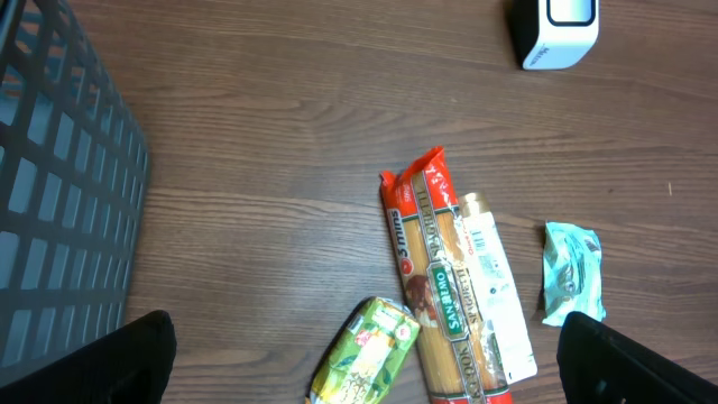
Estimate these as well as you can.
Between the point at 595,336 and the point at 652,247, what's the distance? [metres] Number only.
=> 0.528
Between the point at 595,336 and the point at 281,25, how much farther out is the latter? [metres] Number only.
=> 0.390
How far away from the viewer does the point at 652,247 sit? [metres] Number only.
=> 0.479
